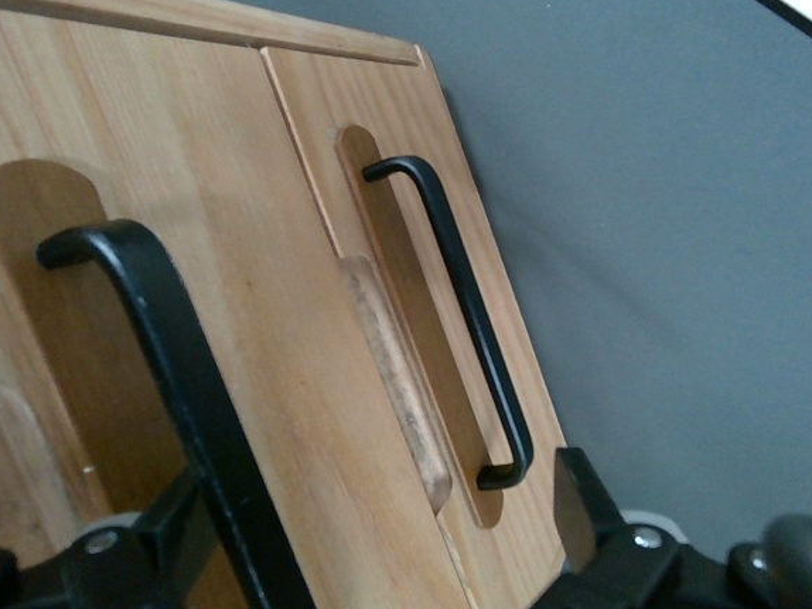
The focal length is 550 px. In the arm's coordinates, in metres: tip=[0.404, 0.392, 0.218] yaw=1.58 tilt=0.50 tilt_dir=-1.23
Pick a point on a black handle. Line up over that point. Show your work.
Black handle: at (493, 475)
Spot straight below the gripper: (573, 258)
Gap right in the picture ≈ -0.005 m
Gap up in the picture ≈ -0.077 m
Picture right, in the arm's axes = (cos(yaw), sin(yaw)) = (cos(1.58), sin(1.58)) = (-0.009, 1.000)
Picture up, in the arm's axes = (-sin(yaw), cos(yaw)) = (-1.000, -0.009)
Move = gap right × picture right + gap up × picture up = -0.005 × (-0.009, 1.000) + (-0.077) × (-1.000, -0.009) = (0.077, -0.004) m
New position = tip + move = (0.404, 0.392) + (0.077, -0.004) = (0.481, 0.388) m
Length of the move = √(0.077² + (-0.004)²) = 0.077 m
Lined up before the move (within 0.02 m)? 0.077 ≥ 0.02, so no
